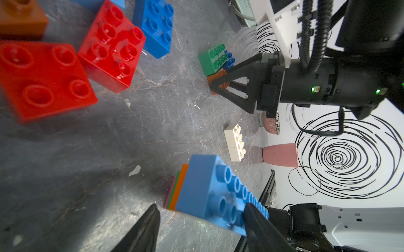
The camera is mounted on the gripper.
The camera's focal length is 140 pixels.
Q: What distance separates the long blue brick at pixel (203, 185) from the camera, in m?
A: about 0.075m
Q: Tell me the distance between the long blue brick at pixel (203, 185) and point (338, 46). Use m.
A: about 0.213m
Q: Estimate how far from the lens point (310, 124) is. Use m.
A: about 0.599m
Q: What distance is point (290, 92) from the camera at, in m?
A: about 0.185m
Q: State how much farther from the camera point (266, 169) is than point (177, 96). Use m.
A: about 0.383m
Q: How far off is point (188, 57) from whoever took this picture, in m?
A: about 0.198m
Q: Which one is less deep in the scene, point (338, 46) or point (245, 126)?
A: point (338, 46)
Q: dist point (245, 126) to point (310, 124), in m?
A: about 0.406m
